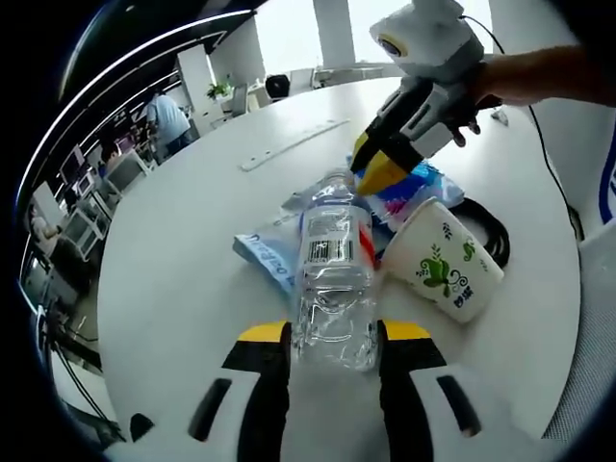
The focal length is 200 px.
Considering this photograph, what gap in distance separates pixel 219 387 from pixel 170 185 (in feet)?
1.794

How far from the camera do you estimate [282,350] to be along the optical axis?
0.082 meters

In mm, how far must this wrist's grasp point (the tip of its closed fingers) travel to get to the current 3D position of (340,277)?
30

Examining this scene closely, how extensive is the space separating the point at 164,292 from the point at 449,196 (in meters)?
0.350

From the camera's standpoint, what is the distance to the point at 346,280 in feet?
0.377

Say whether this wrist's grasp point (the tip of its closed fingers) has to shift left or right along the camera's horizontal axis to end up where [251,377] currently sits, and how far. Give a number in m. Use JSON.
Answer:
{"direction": "left", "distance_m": 0.026}

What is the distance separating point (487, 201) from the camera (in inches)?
8.55

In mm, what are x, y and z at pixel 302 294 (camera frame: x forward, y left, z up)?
(114, 14, -33)

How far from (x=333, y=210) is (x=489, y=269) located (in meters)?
0.120

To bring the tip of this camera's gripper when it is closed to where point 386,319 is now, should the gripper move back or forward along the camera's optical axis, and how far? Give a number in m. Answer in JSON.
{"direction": "forward", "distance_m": 0.026}

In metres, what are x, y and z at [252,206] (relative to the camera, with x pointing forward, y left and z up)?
(0.272, 0.105, 0.043)

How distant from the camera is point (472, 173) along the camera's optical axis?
0.261 metres

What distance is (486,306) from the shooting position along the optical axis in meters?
0.136

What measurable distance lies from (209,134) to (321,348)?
35.21 inches

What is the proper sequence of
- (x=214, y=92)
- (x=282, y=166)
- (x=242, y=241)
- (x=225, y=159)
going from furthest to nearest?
1. (x=214, y=92)
2. (x=225, y=159)
3. (x=282, y=166)
4. (x=242, y=241)

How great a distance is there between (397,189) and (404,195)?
16 millimetres

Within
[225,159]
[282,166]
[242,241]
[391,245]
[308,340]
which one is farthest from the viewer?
[225,159]

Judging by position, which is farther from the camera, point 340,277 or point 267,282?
point 267,282

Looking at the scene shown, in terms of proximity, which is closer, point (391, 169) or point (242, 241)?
point (391, 169)

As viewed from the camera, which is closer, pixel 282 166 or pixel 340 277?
pixel 340 277

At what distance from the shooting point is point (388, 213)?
0.644 ft

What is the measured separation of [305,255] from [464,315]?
118 mm

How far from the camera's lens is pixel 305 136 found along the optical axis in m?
0.415

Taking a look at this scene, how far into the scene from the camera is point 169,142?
1.584m

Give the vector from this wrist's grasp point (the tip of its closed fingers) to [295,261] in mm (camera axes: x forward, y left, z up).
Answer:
(65, 27, 28)

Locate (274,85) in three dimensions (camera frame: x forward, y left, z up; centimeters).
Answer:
(180.6, 60.1, 174.3)

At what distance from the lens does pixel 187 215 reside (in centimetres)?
29.2
